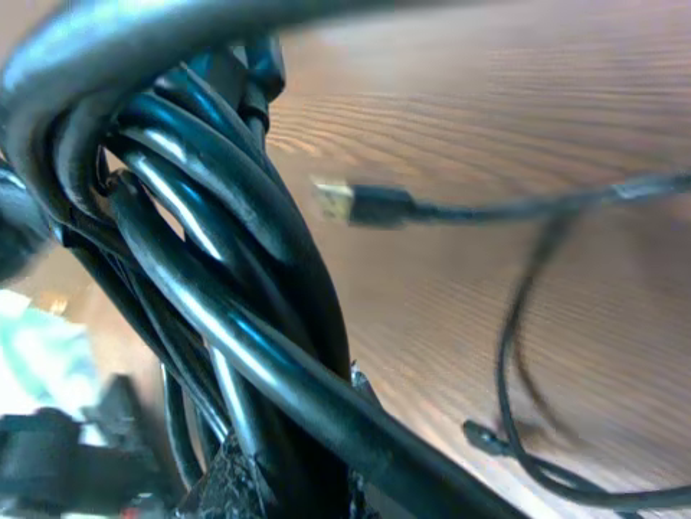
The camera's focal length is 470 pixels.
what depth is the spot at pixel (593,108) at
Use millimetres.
The depth is 351 millimetres.
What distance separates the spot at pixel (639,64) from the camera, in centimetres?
Approximately 34.4 centimetres.
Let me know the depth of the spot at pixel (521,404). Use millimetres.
Maybe 291 millimetres.
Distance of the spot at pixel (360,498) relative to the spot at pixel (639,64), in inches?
The distance is about 15.2 inches.
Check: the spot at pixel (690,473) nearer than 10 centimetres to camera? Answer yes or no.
No.
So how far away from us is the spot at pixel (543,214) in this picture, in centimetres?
It's about 33.9 centimetres away.
